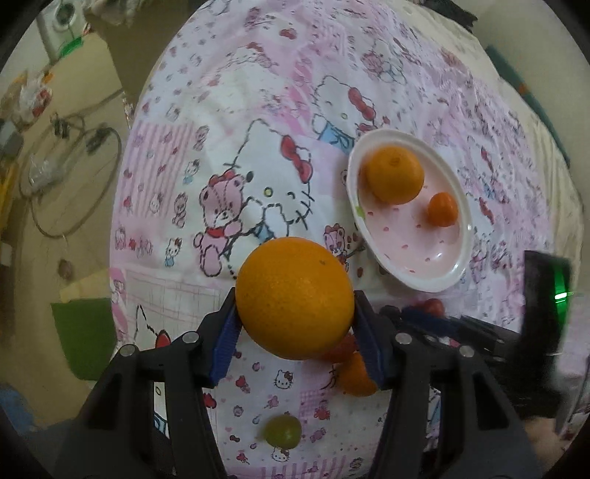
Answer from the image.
Someone sees this photo directly on a screen. Which half, left or right, should they look at to find the pink plate at (429, 258)? Return JSON.
Answer: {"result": "right"}
To set a cup down as far from the pink plate at (429, 258) as possible, which side of the image should it go on, right or left? Return JSON.
Answer: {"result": "left"}
Suppose the wrist-camera picture is spun 180 degrees. Of the green grape at (281, 431) or the large orange at (294, 292), which ends up closer to the image's top? Return JSON.
Answer: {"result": "the green grape"}
